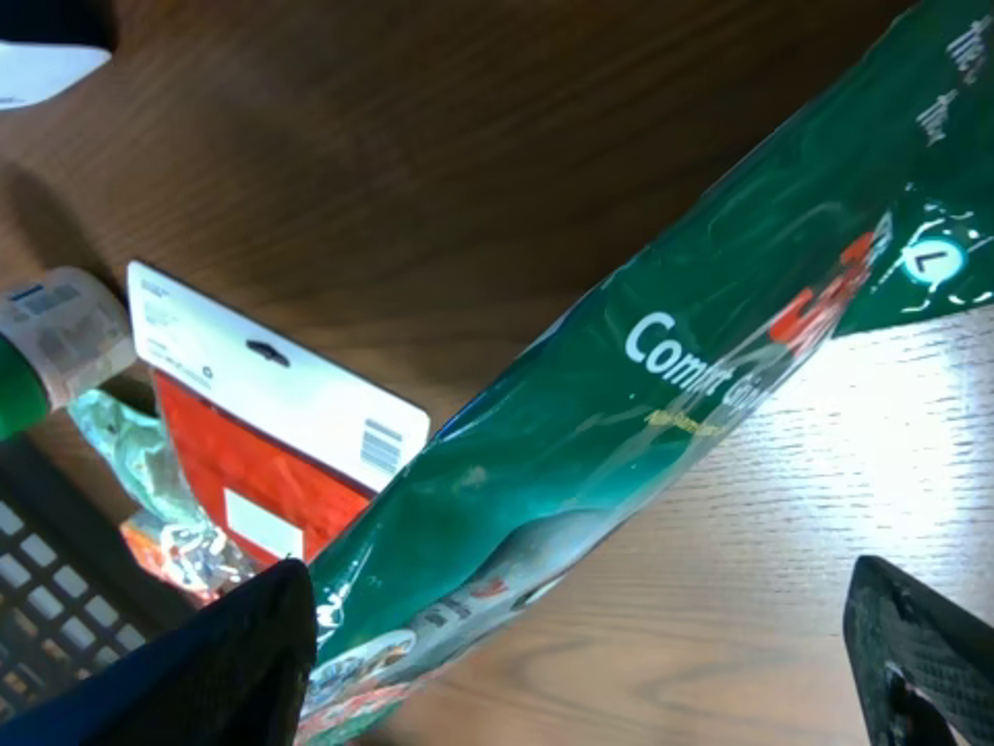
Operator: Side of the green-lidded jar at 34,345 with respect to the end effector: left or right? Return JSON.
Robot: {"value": "left"}
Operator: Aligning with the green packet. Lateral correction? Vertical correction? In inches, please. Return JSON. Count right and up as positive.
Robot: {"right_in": 3.8, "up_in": 1.5}
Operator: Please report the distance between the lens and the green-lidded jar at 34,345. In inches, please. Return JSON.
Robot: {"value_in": 13.7}
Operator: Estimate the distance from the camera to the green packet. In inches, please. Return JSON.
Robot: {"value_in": 7.0}
